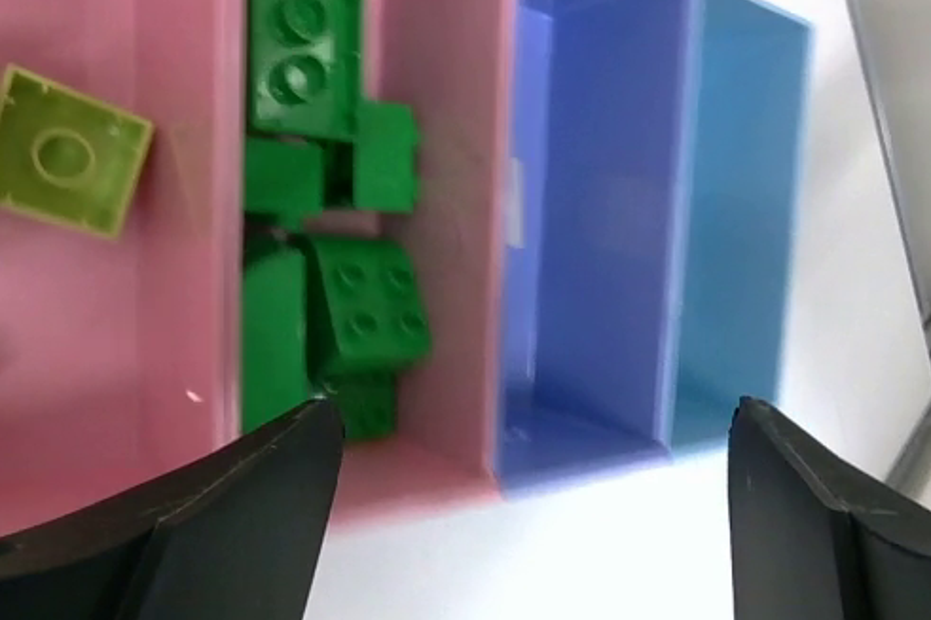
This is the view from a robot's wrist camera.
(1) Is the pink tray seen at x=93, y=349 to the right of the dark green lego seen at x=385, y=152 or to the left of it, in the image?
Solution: Left
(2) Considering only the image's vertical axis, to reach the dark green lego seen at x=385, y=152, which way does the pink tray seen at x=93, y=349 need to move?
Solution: Up
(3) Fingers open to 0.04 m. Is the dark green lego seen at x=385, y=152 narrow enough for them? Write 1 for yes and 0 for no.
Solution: 1
